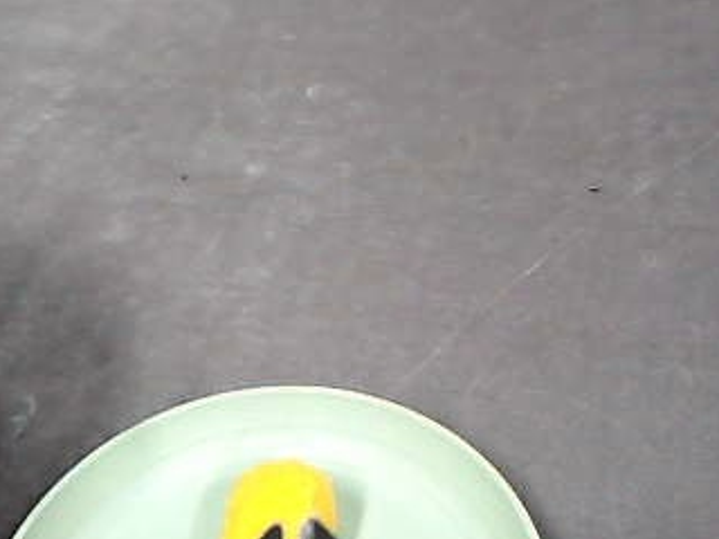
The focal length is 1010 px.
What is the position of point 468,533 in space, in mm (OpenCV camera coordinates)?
(41, 99, 375)

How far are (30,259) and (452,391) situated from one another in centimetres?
24.5

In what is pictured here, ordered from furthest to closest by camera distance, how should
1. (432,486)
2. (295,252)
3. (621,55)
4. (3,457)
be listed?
(621,55) > (295,252) > (3,457) > (432,486)

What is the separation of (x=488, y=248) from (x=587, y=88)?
0.154m

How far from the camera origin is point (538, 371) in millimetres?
448

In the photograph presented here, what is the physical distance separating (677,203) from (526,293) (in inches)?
3.94

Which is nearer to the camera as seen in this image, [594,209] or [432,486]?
[432,486]

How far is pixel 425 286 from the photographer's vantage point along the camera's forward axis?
1.625ft

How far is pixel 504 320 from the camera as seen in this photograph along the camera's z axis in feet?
1.552

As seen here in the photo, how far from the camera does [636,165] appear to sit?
0.553 m

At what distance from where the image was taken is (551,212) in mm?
531

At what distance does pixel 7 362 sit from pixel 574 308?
269 mm

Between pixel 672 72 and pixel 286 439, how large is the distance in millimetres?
346

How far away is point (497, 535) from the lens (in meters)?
0.367

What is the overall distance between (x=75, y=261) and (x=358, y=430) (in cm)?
20.8

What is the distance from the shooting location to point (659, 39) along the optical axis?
64.7 centimetres

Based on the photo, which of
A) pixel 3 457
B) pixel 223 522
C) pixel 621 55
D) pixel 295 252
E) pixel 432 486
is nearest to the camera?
pixel 223 522

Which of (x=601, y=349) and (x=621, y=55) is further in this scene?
(x=621, y=55)

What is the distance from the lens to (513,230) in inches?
20.58

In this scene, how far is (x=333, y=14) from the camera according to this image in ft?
2.340

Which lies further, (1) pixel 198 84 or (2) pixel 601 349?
(1) pixel 198 84

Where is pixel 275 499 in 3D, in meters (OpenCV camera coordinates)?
(-0.030, 0.083, 0.357)

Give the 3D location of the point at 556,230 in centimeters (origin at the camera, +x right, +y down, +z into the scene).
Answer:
(9.8, -1.9, 52.0)
